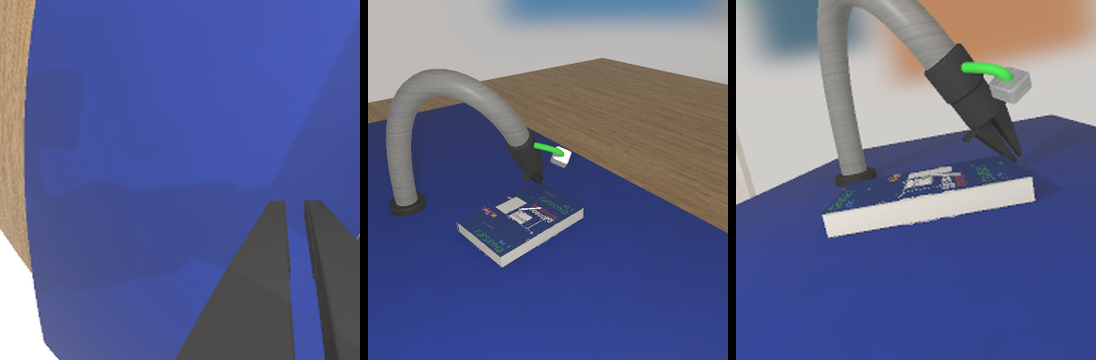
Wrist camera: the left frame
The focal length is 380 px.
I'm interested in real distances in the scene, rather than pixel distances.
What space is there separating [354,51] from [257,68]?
40 mm

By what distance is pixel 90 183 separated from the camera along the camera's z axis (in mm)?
268

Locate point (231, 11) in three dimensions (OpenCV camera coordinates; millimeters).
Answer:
(18, -65, 134)

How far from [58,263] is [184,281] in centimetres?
22.8

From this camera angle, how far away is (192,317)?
0.256 m

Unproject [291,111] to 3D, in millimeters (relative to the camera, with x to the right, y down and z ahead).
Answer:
(41, -26, 135)

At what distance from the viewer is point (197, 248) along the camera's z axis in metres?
0.213

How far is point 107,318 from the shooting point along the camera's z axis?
38.6 cm

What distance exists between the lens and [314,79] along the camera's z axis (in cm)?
12.3

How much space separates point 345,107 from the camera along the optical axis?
0.391ft

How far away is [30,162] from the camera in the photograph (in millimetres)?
341

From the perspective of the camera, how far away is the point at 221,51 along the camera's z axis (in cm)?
14.5

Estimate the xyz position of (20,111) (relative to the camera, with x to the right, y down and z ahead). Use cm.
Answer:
(-116.3, -46.8, 252.9)

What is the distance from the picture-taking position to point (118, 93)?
0.666 ft

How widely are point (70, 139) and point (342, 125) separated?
196 mm

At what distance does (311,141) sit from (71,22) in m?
0.160
